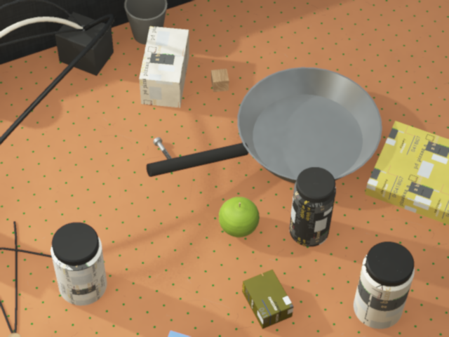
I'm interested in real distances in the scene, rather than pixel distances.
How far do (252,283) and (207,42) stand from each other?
521mm

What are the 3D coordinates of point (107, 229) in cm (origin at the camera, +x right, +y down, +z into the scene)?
(-18.6, 9.8, 175.3)

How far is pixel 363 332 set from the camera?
165.5 cm

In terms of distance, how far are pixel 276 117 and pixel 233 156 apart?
0.136 meters

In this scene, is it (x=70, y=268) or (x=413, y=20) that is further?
(x=413, y=20)

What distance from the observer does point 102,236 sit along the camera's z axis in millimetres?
1745

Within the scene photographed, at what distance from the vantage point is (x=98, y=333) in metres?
1.647

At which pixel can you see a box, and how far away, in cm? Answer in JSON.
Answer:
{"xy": [164, 67], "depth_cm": 186.1}

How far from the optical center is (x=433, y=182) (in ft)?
5.832

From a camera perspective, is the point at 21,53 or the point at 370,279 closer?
the point at 370,279

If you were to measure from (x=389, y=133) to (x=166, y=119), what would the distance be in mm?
378

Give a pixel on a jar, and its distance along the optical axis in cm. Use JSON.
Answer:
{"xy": [384, 285], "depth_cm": 155.4}

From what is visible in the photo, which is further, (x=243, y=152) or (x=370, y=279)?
(x=243, y=152)

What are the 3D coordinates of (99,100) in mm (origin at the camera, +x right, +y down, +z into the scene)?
(-216, -118, 1906)

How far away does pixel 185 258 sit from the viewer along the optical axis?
172.5 cm

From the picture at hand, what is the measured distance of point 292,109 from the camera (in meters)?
1.895

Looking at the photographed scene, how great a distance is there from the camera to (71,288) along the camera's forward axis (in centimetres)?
162.8

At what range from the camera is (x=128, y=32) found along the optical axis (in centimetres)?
199.7

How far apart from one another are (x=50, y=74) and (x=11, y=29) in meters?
0.202
